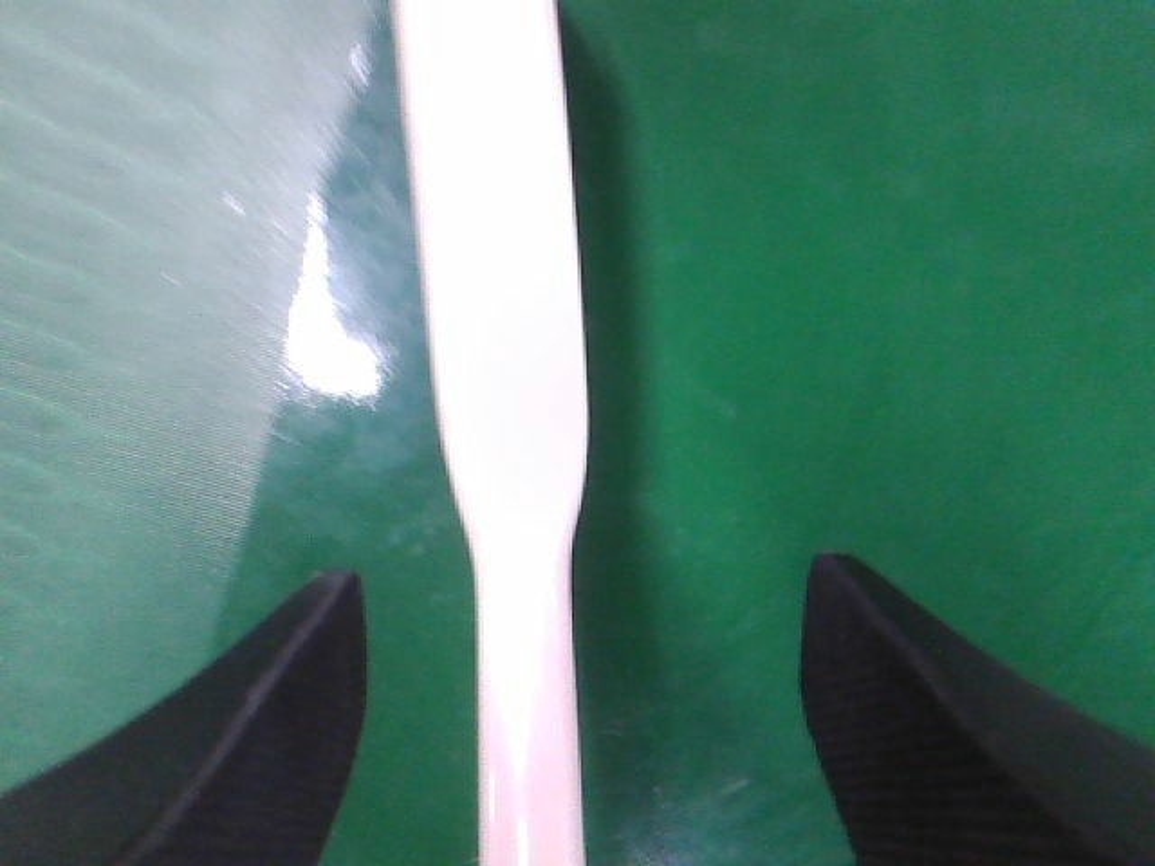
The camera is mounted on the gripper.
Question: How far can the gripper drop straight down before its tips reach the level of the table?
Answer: 6 in.

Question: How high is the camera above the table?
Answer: 11 in.

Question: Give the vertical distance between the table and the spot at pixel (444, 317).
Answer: 2 in.

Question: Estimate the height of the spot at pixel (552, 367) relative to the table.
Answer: 2 in.

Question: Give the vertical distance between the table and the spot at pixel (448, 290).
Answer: 2 in.

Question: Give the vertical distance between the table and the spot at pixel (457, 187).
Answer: 2 in.

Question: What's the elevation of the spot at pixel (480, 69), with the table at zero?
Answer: 2 in.

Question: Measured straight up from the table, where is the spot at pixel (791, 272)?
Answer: 0 in.

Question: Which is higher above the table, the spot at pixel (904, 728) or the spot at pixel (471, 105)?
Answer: The spot at pixel (904, 728).

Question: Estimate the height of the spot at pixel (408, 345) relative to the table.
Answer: 0 in.

